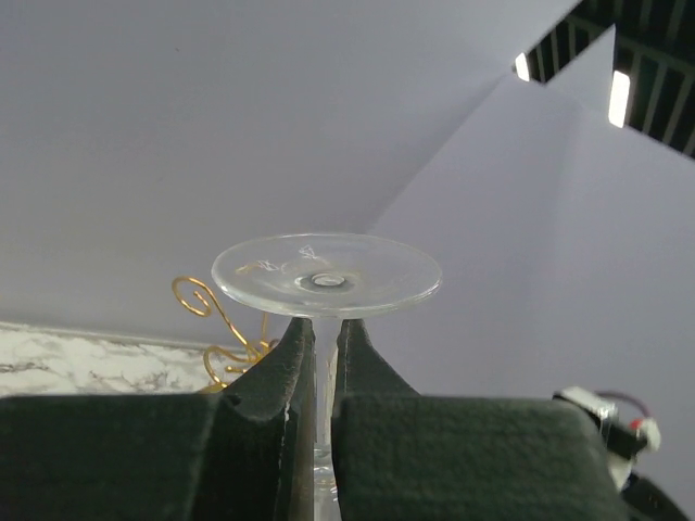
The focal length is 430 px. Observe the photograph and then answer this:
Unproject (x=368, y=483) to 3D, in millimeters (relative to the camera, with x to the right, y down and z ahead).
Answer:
(1, 15, 30)

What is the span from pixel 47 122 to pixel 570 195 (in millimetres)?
869

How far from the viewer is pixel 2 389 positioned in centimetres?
56.8

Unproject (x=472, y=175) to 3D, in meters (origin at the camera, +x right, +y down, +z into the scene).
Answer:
(0.275, -0.205, 0.960)

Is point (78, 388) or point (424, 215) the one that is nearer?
point (78, 388)

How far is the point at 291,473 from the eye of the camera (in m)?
0.064

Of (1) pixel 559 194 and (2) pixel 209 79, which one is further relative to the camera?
(1) pixel 559 194

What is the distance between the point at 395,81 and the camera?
0.785m

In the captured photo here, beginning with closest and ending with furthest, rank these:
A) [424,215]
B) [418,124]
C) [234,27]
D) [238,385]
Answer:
[238,385]
[234,27]
[418,124]
[424,215]

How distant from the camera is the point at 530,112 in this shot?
919mm

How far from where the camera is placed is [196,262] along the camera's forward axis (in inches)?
31.83

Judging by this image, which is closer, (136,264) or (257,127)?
(257,127)

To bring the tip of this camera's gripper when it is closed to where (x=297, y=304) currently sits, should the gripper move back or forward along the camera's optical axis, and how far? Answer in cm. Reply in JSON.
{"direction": "back", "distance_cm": 1.9}

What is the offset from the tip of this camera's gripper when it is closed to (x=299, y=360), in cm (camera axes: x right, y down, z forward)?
(-0.5, 0.3, -5.2)

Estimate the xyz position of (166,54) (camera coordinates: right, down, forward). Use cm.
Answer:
(-23.3, -26.6, 53.2)

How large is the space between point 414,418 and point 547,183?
942mm

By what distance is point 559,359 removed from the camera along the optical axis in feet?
2.594

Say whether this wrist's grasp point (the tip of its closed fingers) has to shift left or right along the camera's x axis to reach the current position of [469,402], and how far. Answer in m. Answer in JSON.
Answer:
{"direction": "right", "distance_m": 0.016}

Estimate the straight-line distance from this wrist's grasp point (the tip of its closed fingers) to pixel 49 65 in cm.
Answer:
52.6

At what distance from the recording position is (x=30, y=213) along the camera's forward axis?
1.874 feet

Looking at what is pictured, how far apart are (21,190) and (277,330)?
657mm

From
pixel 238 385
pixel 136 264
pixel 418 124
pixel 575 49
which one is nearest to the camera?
pixel 238 385

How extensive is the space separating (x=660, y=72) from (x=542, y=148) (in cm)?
225.2

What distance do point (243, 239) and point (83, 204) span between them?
29.5 cm

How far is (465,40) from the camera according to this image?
0.814 meters

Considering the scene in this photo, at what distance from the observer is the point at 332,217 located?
95.9 cm

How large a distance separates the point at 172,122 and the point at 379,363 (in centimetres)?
60.4
